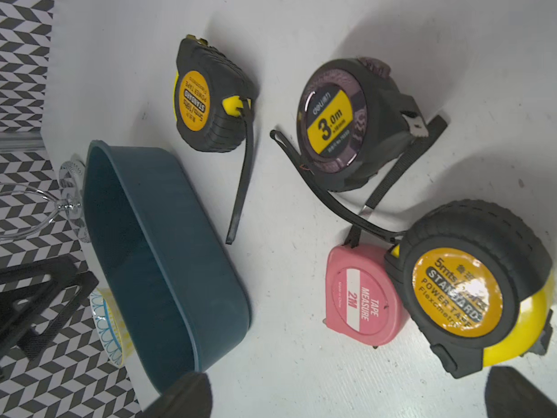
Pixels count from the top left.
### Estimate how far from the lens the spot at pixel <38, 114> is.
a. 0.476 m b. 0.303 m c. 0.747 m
c

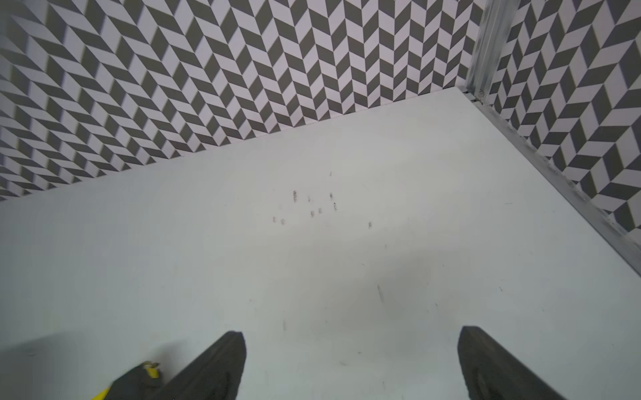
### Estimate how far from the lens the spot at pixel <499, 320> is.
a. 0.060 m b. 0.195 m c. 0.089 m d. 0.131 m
b

